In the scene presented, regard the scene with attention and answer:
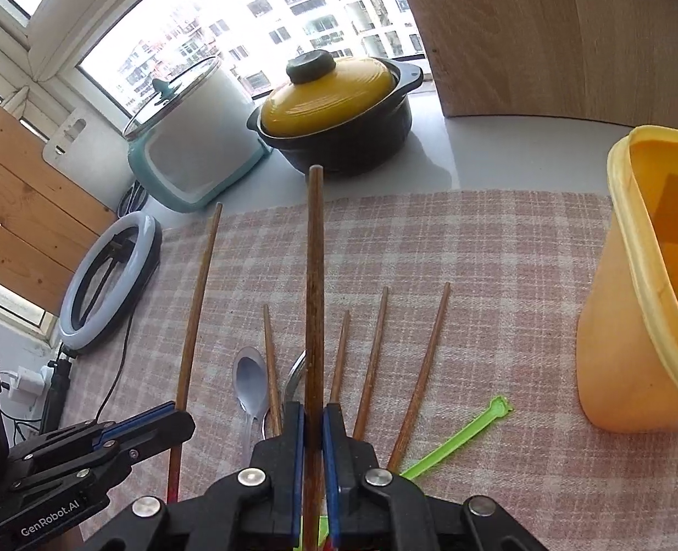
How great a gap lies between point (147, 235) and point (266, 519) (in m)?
0.460

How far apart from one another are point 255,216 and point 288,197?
0.044 meters

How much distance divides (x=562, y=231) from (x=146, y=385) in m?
0.428

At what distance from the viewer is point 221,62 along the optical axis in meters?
0.361

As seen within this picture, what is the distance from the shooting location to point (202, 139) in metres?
0.371

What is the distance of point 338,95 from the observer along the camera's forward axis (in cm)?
28.1

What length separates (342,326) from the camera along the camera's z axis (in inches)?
10.14

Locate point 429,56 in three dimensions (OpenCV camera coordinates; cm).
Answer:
(10.1, -23.6, 29.6)

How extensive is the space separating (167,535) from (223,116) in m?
0.427

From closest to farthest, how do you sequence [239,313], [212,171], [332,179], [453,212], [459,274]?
1. [459,274]
2. [453,212]
3. [239,313]
4. [332,179]
5. [212,171]

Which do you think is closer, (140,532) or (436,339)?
(140,532)

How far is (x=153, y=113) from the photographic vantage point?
13.89 inches

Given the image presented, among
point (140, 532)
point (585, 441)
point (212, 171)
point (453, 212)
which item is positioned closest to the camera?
point (140, 532)

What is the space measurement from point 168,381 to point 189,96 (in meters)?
0.326

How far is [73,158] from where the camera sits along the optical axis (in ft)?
1.582

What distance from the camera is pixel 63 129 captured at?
0.452 metres

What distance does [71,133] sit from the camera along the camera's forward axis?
0.468 m

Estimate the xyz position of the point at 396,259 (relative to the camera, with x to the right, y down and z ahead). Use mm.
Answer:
(47, -13, 273)

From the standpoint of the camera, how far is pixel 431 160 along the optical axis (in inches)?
12.66

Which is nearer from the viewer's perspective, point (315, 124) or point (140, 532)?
point (140, 532)

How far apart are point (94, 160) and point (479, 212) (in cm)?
68.4

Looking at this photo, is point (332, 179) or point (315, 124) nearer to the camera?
point (315, 124)

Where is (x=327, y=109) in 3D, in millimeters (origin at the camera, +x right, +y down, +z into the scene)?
(-8, -153, 282)
